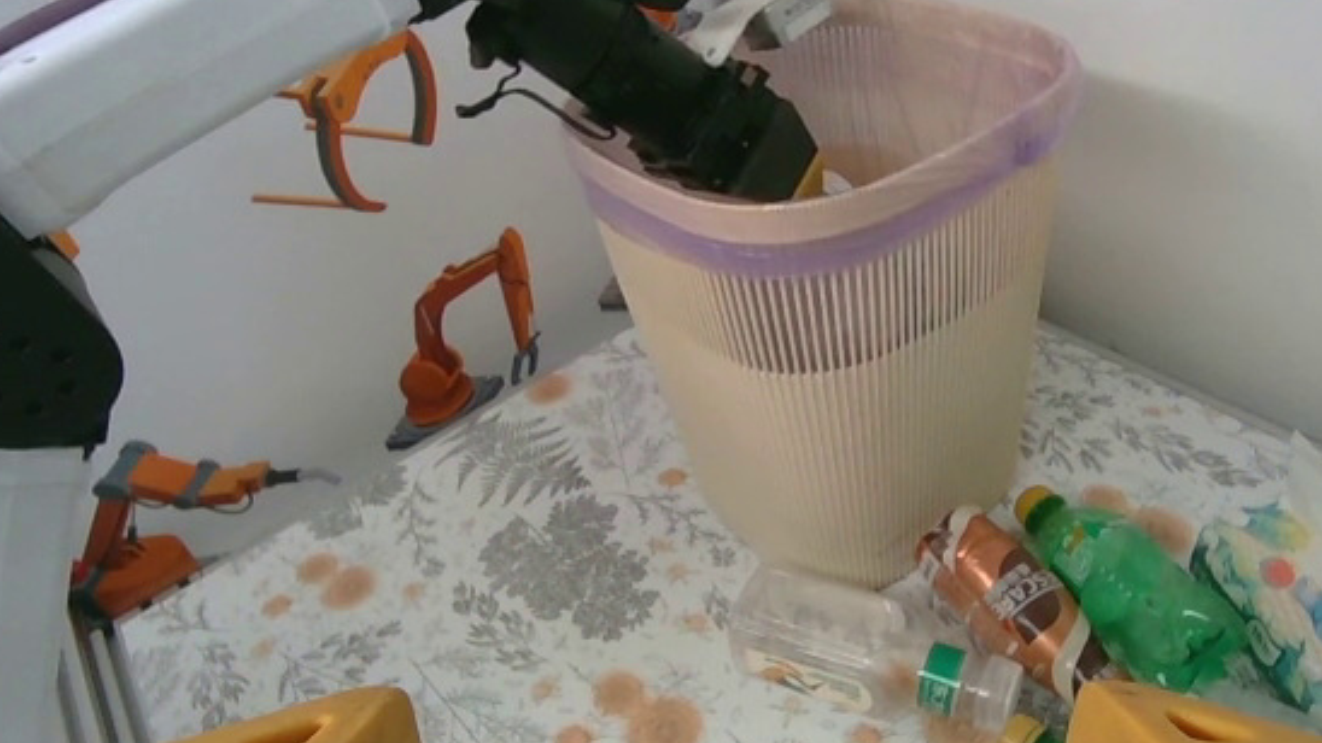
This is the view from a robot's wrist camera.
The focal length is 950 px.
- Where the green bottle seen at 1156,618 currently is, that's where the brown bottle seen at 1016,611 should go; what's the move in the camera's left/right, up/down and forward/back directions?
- right: 7 cm, down: 0 cm, back: 2 cm
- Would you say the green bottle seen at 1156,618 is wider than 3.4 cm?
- yes
